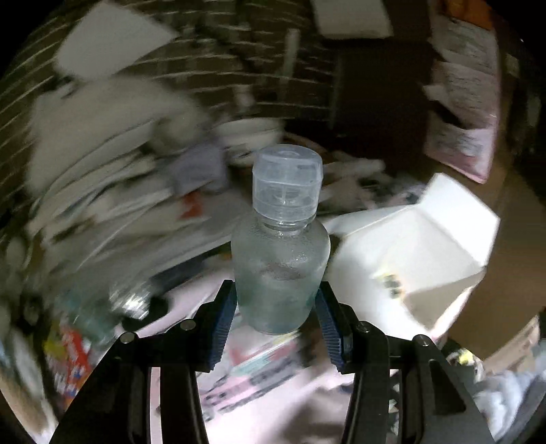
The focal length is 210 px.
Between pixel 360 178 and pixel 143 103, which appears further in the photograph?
pixel 360 178

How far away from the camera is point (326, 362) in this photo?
23.1 centimetres

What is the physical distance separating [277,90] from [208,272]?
0.57 meters

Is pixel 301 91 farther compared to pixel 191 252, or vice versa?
pixel 301 91

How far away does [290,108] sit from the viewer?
60.7cm

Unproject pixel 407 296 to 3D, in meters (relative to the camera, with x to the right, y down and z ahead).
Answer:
(0.240, 0.113, 0.306)

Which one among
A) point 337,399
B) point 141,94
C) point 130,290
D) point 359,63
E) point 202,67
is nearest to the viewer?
point 337,399

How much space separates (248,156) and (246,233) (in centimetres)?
25.6

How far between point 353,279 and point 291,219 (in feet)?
0.53

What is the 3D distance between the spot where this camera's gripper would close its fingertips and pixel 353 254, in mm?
116

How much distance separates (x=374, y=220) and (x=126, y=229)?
324mm

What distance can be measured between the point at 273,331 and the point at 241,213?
0.724ft

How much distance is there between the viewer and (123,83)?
23.9cm

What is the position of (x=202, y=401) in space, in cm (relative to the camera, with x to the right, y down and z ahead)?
(-8.3, 19.9, 17.8)

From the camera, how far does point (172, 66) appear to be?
35.2 cm

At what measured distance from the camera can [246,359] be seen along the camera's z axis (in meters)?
0.19

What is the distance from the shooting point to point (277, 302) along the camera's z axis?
8.9 centimetres

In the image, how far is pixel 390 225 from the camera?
254 millimetres

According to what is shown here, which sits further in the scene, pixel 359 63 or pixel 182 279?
pixel 359 63

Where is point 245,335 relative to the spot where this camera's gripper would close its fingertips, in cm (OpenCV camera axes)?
(-2.9, 7.6, 7.8)

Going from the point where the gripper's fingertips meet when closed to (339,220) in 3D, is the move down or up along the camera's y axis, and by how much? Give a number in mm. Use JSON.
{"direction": "up", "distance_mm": 51}

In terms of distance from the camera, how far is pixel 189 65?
37.4 cm

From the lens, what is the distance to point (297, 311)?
9.7 centimetres

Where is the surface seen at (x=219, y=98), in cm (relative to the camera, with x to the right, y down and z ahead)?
(-14.4, -36.6, 47.6)

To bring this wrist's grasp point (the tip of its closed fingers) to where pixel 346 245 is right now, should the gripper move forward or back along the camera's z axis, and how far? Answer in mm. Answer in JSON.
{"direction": "forward", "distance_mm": 87}

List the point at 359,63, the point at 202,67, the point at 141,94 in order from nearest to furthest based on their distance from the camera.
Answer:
the point at 141,94
the point at 202,67
the point at 359,63

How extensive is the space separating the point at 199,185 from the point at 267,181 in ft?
0.85
